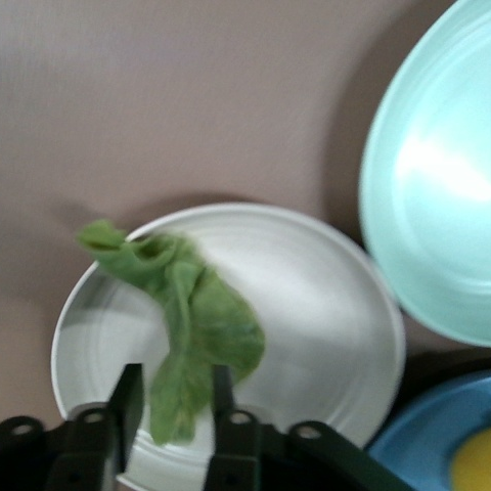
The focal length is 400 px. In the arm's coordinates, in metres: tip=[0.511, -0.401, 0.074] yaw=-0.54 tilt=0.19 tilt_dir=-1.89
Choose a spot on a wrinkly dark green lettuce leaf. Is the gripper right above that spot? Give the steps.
Wrinkly dark green lettuce leaf: at (213, 327)
Spot straight below the gripper: (178, 346)
Gap right in the picture ≈ 0.018 m
Gap up in the picture ≈ 0.011 m
Picture right, in the arm's axes = (cos(yaw), sin(yaw)) = (cos(-0.54), sin(-0.54)) = (0.858, -0.514)
Picture up, in the arm's axes = (-sin(yaw), cos(yaw)) = (0.514, 0.858)
Move = gap right · picture right + gap up · picture up = 0.018 · (0.858, -0.514) + 0.011 · (0.514, 0.858) = (0.021, 0.000) m
Goal = tip + move = (0.511, -0.401) + (0.021, 0.000) = (0.532, -0.401) m
Distance to move = √(0.021² + 0.000²) = 0.021 m
Lined up (within 0.02 m)? 0.021 ≥ 0.02, so no
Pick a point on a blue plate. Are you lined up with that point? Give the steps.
Blue plate: at (417, 445)
Spot straight below the gripper: (178, 346)
Gap right in the picture ≈ 0.154 m
Gap up in the picture ≈ -0.091 m
Picture right, in the arm's axes = (cos(yaw), sin(yaw)) = (cos(-0.54), sin(-0.54)) = (0.858, -0.514)
Picture up, in the arm's axes = (-sin(yaw), cos(yaw)) = (0.514, 0.858)
Move = gap right · picture right + gap up · picture up = 0.154 · (0.858, -0.514) + (-0.091) · (0.514, 0.858) = (0.085, -0.157) m
Goal = tip + move = (0.511, -0.401) + (0.085, -0.157) = (0.596, -0.558) m
Distance to move = √(0.085² + (-0.157)²) = 0.179 m
Lined up (within 0.02 m)? 0.179 ≥ 0.02, so no
